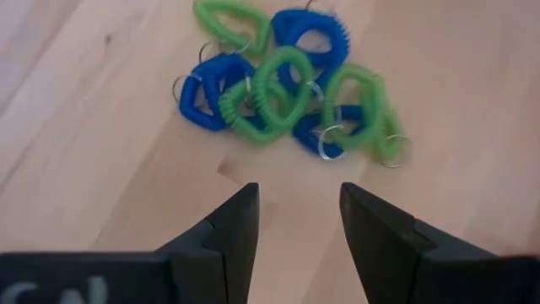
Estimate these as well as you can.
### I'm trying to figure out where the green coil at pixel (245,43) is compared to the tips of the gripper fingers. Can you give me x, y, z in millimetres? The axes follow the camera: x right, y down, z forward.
-28, -95, 82

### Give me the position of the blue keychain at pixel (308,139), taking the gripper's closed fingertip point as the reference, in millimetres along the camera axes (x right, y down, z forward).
16, -28, 82

